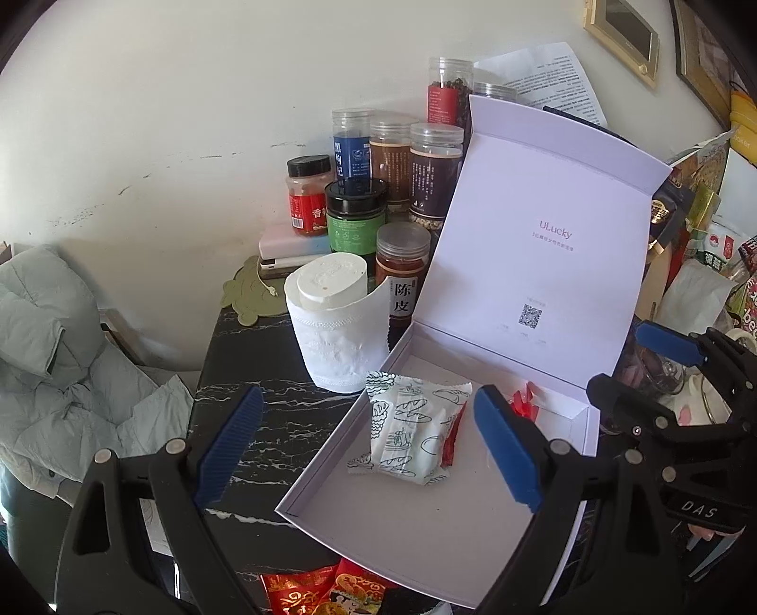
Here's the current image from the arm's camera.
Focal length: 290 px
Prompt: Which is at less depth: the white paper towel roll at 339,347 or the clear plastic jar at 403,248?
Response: white paper towel roll

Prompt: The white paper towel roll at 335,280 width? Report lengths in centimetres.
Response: 5.8

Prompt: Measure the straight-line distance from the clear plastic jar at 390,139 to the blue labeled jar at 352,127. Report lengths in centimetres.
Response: 5.9

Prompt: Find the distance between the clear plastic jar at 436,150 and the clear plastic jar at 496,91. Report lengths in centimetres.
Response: 13.0

